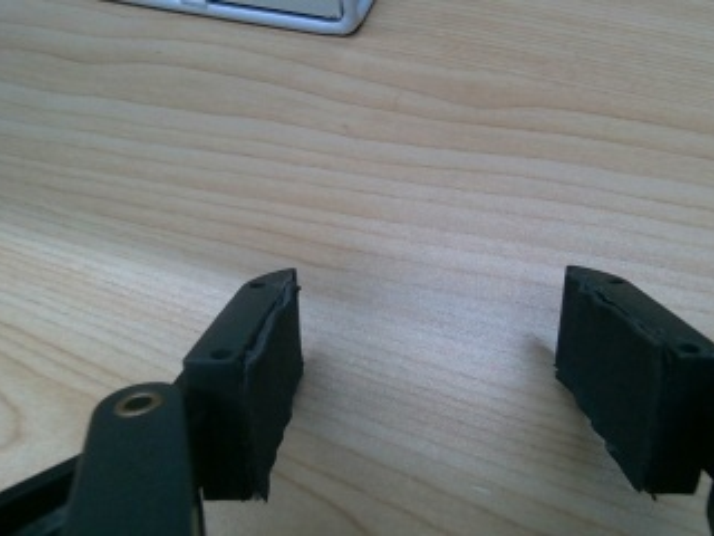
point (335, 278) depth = 121 mm
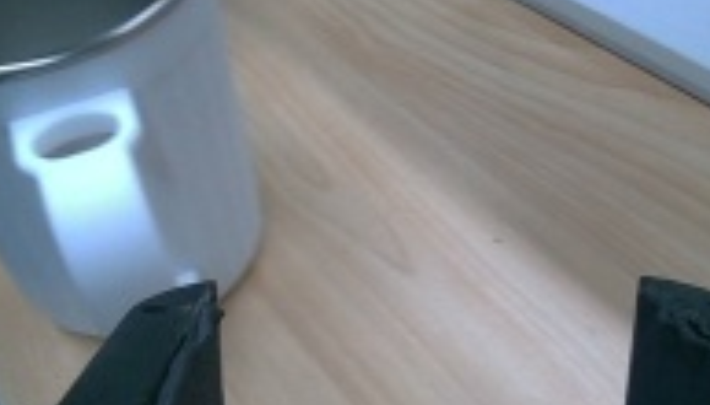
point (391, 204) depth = 274 mm
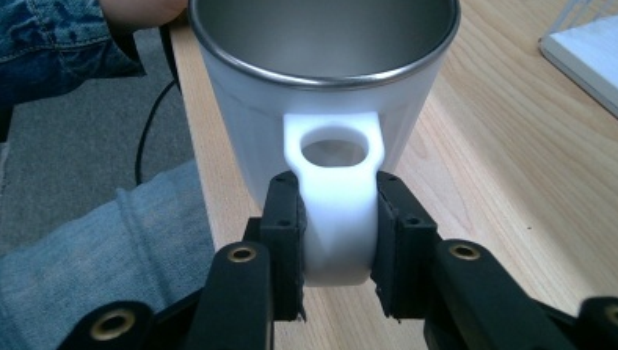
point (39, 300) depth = 197 mm
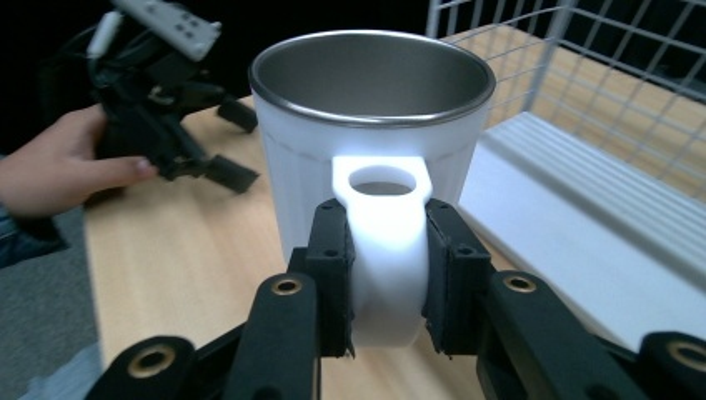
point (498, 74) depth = 447 mm
